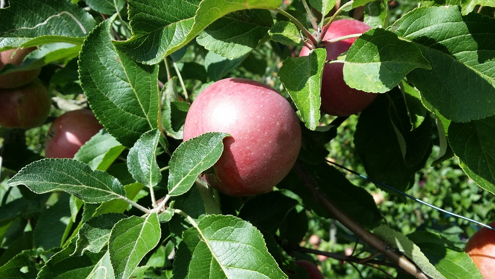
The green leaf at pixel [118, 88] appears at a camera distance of 12.8 inches.
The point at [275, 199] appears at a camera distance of 16.9 inches.
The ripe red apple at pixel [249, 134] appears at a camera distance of 11.3 inches.
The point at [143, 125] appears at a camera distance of 13.0 inches.
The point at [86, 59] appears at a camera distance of 12.5 inches.
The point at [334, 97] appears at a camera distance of 13.0 inches.
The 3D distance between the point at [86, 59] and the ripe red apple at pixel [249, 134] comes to 4.8 inches.
